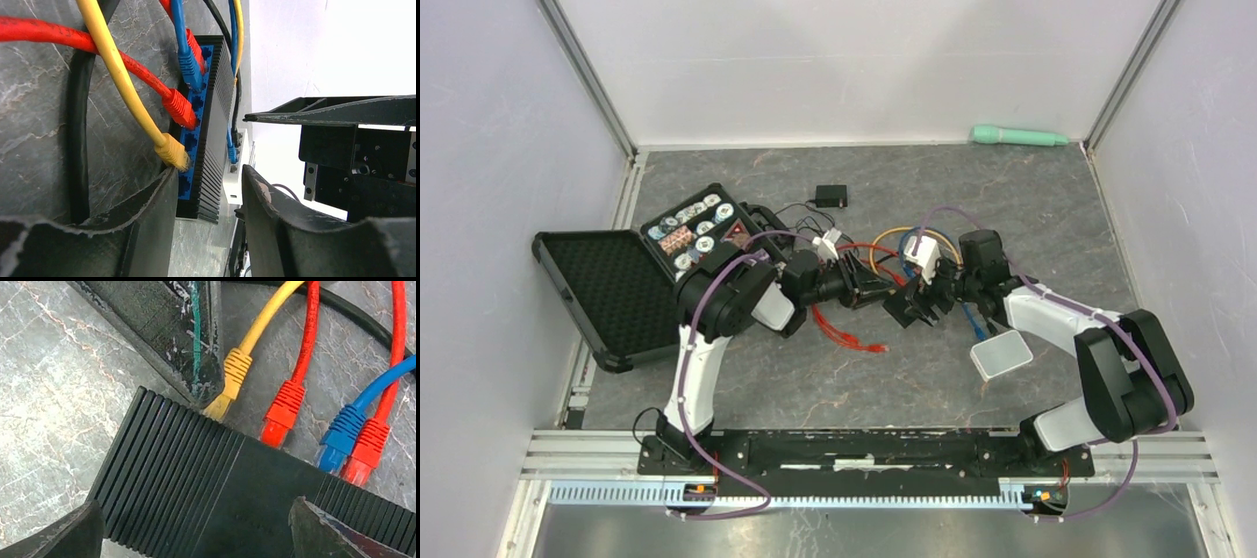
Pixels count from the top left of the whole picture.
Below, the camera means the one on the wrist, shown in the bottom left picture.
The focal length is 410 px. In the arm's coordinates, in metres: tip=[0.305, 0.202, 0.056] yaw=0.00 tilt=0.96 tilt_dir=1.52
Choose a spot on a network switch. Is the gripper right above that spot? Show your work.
Network switch: pixel (246, 509)
Spot straight below the gripper: (192, 507)
Error right in the picture: about 0.024 m
Error up in the picture: about -0.001 m
Picture right, in the arm's axes = (cos(yaw), sin(yaw)) = (cos(0.00), sin(0.00)) = (1.000, 0.000)
Picture up, in the arm's axes = (-sin(yaw), cos(yaw)) = (0.000, 1.000)
Move = error right * picture right + error up * picture up = 0.024 * (1.000, 0.000) + (-0.001) * (0.000, 1.000) = (0.024, -0.001) m
Target = tip + move = (0.305, 0.202) + (0.024, -0.001) = (0.329, 0.201) m
Length of the move = sqrt(0.024^2 + (-0.001)^2) = 0.024 m
Lined up (within 0.02 m)? 0.024 >= 0.02, so no
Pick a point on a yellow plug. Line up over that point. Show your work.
Yellow plug: pixel (234, 364)
Spot straight below the gripper: (192, 507)
Error right in the picture: about 0.020 m
Error up in the picture: about 0.065 m
Picture right, in the arm's axes = (cos(yaw), sin(yaw)) = (cos(0.00), sin(0.00)) = (1.000, 0.000)
Picture up, in the arm's axes = (-sin(yaw), cos(yaw)) = (0.000, 1.000)
Move = error right * picture right + error up * picture up = 0.020 * (1.000, 0.000) + 0.065 * (0.000, 1.000) = (0.020, 0.065) m
Target = tip + move = (0.305, 0.202) + (0.020, 0.065) = (0.325, 0.267) m
Length of the move = sqrt(0.020^2 + 0.065^2) = 0.068 m
Already lined up (within 0.02 m)? 0.068 >= 0.02, so no
